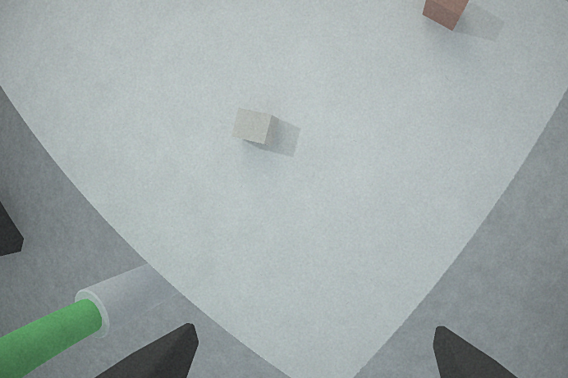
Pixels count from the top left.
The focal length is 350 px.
Q: Does the block at (445, 11) lie left or right of the jaws?
1) right
2) left
A: 1
Q: If the end effector wanted to touch the block at (255, 126), how should it shift along each of its own axes?
1) left: 8.6 centimetres, down: 5.0 centimetres, forward: 29.5 centimetres
2) left: 8.6 centimetres, up: 5.0 centimetres, forward: 29.5 centimetres
3) right: 8.6 centimetres, up: 5.0 centimetres, forward: 29.5 centimetres
4) right: 8.6 centimetres, down: 5.0 centimetres, forward: 29.5 centimetres
A: 2
Q: What is the fingertip distance to the spot at pixel (283, 116)?
1) 33.8 centimetres
2) 51.5 centimetres
A: 1
Q: Does the direction the gripper faces take it within 4 centimetres of the spot at pixel (345, 118)?
1) No
2) Yes
A: 1
Q: left or right to line up w/ the spot at pixel (194, 114)?
1) left
2) right
A: 1
Q: Give the depth of the spot at pixel (194, 114) relative to the camera.
1) 9.0 centimetres
2) 43.3 centimetres
3) 19.7 centimetres
4) 4.1 centimetres
A: 2
